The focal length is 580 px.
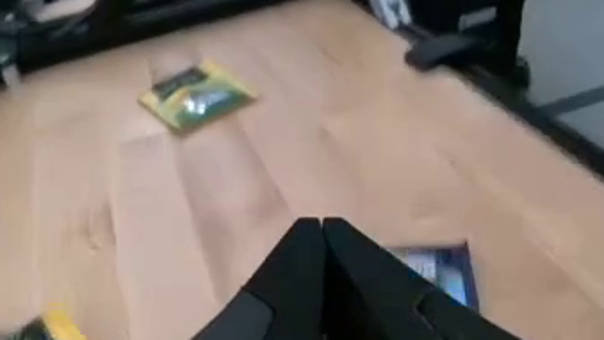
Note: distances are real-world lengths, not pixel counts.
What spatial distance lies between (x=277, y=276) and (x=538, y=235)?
0.743 feet

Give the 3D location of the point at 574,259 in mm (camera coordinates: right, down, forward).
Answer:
(119, 39, 261)

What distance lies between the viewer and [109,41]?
1.655 feet

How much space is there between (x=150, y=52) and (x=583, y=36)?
2.039 metres

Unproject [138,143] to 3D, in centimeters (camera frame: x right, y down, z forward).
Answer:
(-11.0, -1.8, 38.0)

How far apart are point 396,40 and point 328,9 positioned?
0.093 m

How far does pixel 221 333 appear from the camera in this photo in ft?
0.210

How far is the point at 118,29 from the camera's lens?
1.652 ft

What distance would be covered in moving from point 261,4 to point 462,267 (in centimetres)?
36.2

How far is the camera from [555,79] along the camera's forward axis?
1.929 meters

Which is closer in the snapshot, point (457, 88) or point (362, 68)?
point (457, 88)

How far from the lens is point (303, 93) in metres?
0.406

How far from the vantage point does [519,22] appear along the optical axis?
0.634m

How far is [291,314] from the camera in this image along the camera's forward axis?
0.227ft

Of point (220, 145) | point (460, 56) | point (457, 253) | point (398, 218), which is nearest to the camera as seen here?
point (457, 253)

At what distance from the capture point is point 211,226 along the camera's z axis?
1.001 feet

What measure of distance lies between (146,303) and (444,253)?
139mm

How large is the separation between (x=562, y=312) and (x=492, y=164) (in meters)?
0.100

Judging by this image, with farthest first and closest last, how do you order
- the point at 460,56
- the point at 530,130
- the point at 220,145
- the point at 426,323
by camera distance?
the point at 460,56 → the point at 220,145 → the point at 530,130 → the point at 426,323

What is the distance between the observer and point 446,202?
0.985 ft

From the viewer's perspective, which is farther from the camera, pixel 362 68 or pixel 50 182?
pixel 362 68

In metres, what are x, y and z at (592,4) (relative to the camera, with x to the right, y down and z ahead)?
(1.158, -0.664, 2.337)

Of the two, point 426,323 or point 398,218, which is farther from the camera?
point 398,218
